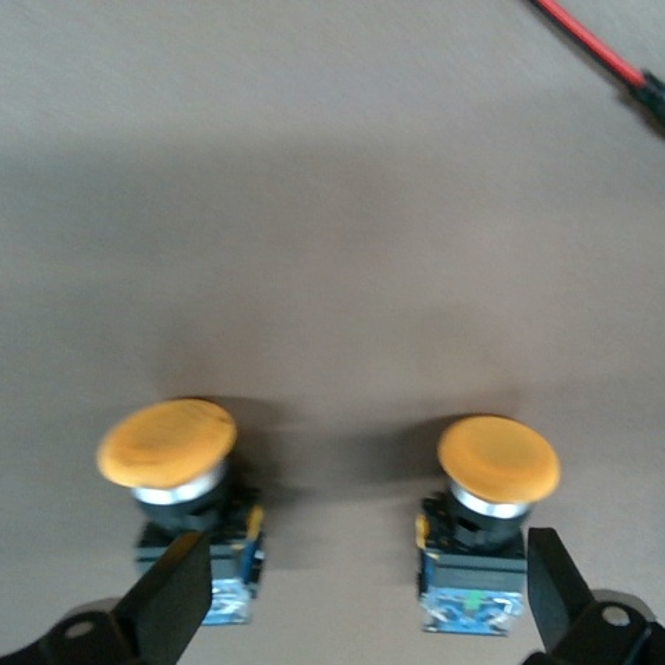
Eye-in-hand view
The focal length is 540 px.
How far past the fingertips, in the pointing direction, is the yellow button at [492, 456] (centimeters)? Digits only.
1.1
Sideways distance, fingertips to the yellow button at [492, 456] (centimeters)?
3.8 right
